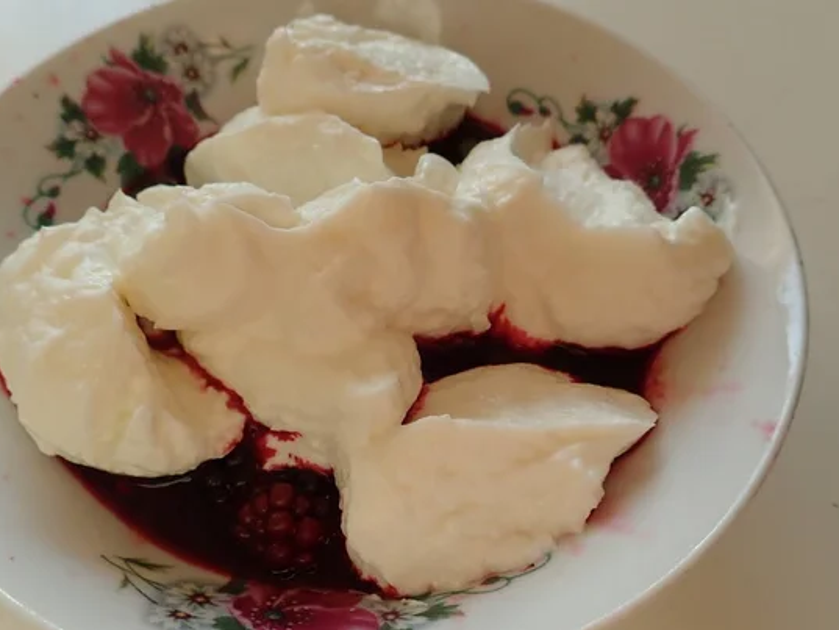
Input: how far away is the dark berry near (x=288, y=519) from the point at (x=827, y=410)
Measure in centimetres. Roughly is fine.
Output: That's roughly 11 centimetres.
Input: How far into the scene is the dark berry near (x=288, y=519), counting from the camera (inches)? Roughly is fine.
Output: Estimated at 10 inches.
